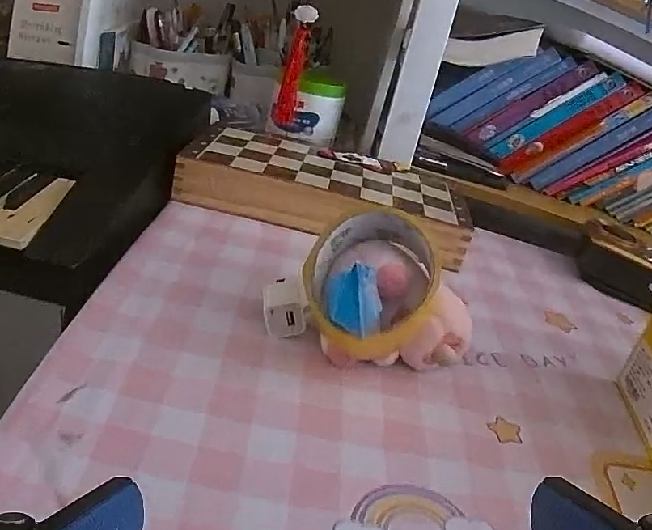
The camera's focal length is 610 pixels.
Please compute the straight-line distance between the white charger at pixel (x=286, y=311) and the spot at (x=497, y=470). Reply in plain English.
Looks like 17 cm.

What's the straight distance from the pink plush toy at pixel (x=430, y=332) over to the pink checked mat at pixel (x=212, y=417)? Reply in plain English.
About 15 cm.

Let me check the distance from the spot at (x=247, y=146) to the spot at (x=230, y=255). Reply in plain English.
Roughly 16 cm in a straight line.

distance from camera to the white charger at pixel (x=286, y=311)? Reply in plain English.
The camera is 40 cm from the white charger at pixel (x=286, y=311).

